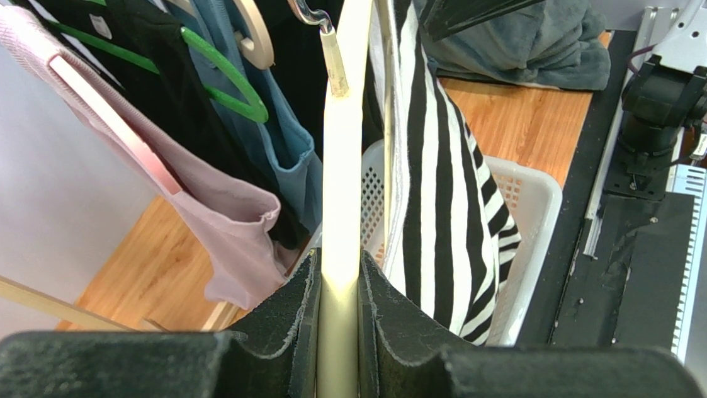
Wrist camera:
In this picture, how far from the camera is the spot at pixel <52, 231> (mm)?
Answer:
662
What is the distance between the camera and the spot located at <102, 24> (mm)?
Answer:
342
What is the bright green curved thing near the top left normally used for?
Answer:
Hanging up clothes
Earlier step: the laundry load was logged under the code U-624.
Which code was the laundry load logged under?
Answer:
U-624
How far apart, point to point, are the spot at pixel <46, 215> and the spot located at <102, 24> (mm)?
Answer:
456
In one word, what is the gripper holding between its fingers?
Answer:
Hanger
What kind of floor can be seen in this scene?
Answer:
Light brown wood-look floor
